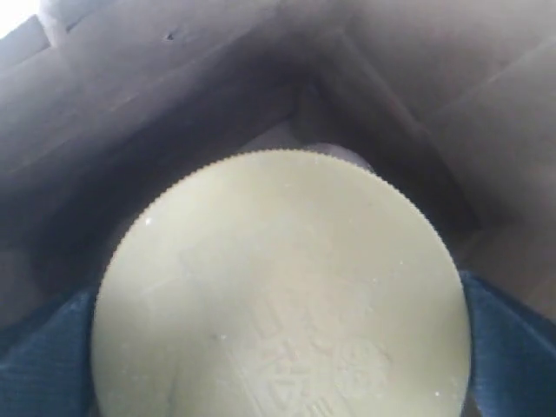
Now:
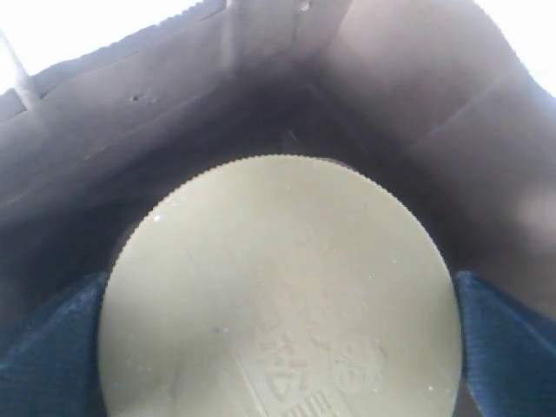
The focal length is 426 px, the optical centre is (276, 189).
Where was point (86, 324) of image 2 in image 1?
on the gripper
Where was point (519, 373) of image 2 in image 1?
on the gripper
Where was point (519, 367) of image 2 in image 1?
on the gripper
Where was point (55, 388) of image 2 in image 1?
on the gripper
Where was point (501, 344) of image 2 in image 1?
on the gripper
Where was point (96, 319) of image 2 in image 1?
on the gripper
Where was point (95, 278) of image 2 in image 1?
on the gripper
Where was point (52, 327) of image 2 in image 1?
on the gripper
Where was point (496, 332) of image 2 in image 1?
on the gripper
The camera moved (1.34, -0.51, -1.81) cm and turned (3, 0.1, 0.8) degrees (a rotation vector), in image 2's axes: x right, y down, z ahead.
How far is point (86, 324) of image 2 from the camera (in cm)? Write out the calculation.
Match in image 1: it moves with the camera, so can't triangulate
Depth by eye ≈ 10.2 cm
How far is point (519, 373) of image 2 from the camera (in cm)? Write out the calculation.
Match in image 1: it moves with the camera, so can't triangulate
Depth by eye ≈ 8.8 cm
